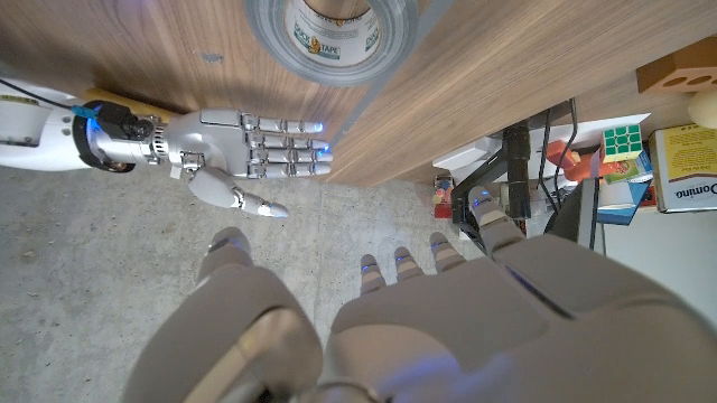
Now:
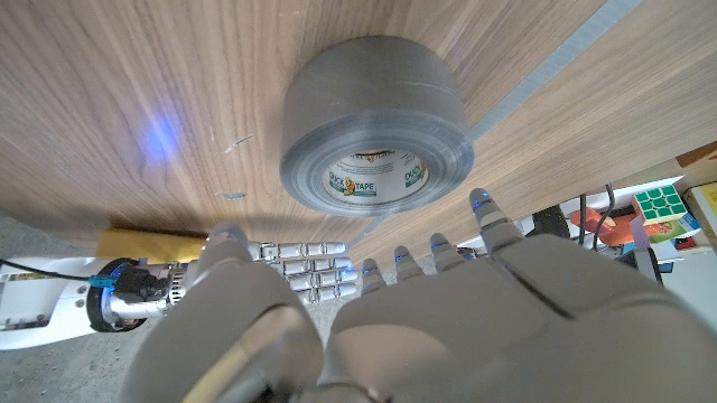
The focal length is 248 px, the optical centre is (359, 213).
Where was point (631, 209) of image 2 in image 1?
[598, 148]
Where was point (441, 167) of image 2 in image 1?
[391, 23]
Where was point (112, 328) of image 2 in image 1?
[101, 165]
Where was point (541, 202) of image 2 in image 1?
[507, 114]
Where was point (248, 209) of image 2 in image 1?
[226, 78]
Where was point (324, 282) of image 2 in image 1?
[300, 159]
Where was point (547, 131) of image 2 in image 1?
[506, 16]
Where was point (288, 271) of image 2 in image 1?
[267, 143]
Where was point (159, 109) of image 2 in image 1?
out of view
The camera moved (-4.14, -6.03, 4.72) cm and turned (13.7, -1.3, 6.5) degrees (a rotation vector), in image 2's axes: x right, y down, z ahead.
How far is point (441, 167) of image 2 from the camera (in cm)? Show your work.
In image 1: (391, 23)
Lens distortion: small, but non-square pixels can throw off triangulation
Estimated depth ≈ 17.1 cm
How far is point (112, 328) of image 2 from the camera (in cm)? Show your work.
In image 1: (101, 165)
Lens distortion: small, but non-square pixels can throw off triangulation
Estimated depth ≈ 27.2 cm
